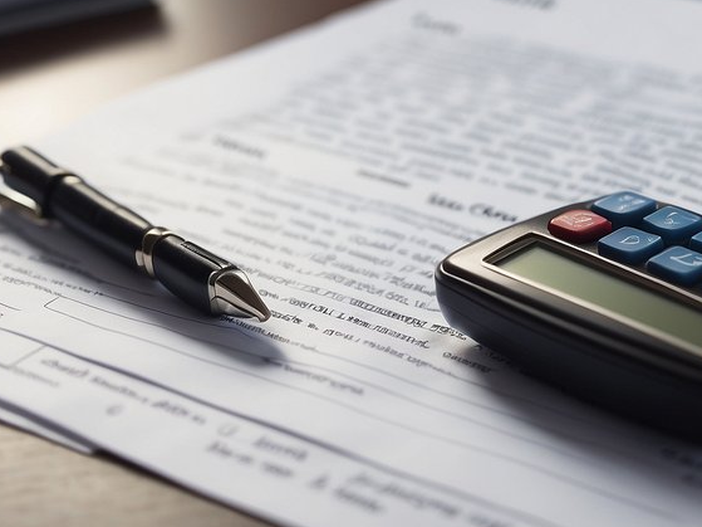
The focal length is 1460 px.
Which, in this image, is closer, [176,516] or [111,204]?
[176,516]

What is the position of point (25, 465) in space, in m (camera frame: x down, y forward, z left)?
(0.06, 0.40, 0.09)

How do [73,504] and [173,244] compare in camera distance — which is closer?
[73,504]

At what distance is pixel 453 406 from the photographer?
1.38ft

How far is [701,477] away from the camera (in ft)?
1.27

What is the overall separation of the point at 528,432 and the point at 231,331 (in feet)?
0.34

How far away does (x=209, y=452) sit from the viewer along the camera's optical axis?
1.32 feet

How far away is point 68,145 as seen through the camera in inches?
23.7

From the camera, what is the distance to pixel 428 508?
38cm

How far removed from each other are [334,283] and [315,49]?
24cm

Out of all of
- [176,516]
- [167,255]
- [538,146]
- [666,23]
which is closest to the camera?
[176,516]

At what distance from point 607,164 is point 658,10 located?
196 mm

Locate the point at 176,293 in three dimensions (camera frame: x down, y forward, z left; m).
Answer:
(0.01, 0.47, 0.06)

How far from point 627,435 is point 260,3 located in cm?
44

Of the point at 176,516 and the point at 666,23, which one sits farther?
the point at 666,23

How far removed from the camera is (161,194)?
560 mm

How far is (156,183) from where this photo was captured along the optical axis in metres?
0.57

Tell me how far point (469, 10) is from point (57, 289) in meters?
0.34

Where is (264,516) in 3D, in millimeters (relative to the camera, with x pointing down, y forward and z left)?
(65, 379, 22)

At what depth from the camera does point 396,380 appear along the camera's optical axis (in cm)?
43

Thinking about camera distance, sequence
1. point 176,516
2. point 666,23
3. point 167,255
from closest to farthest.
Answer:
1. point 176,516
2. point 167,255
3. point 666,23

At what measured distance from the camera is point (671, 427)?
399 millimetres

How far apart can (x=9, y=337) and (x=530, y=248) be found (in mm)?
164
